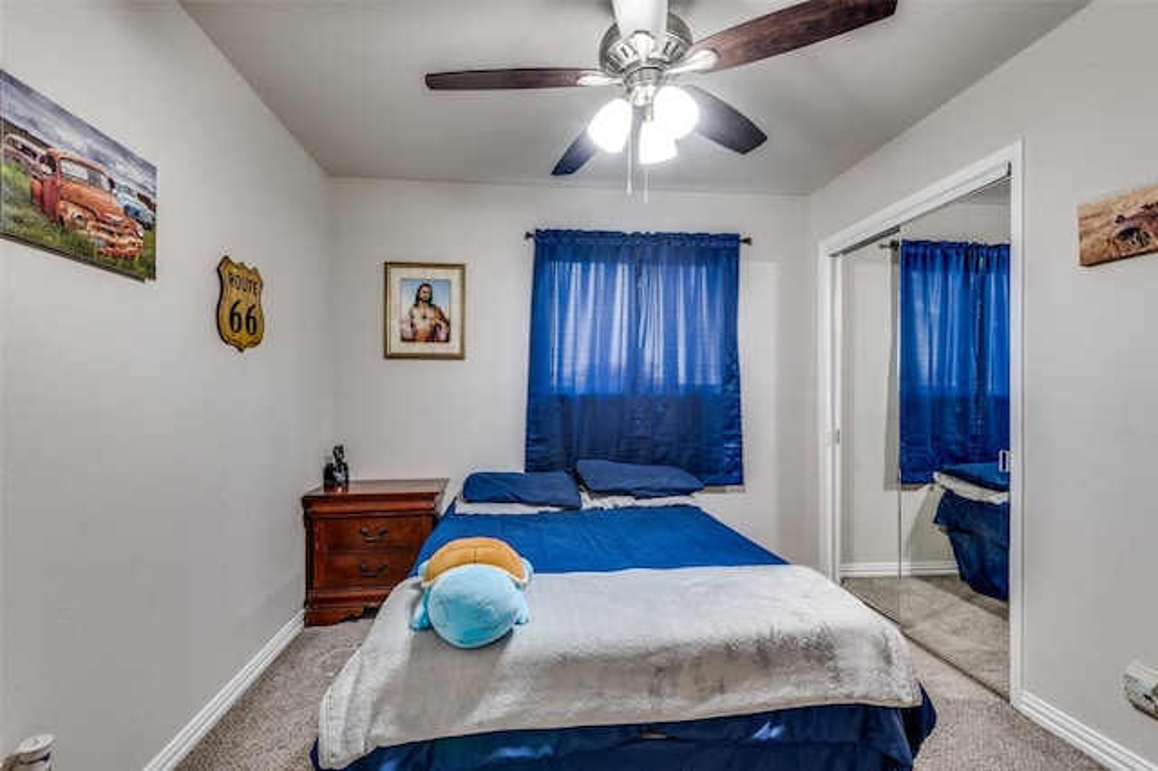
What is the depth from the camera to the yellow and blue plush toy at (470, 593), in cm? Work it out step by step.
Edges: (412, 615), (529, 614)
Physical size across the line of sight ≈ 31.0 cm
Apparent size = √((529 - 412)² + (615 - 614)²) = 117 px
Focal length ≈ 530 px
Depth = focal length × physical size / apparent size = 530 × 31.0 / 117 = 140.4 cm
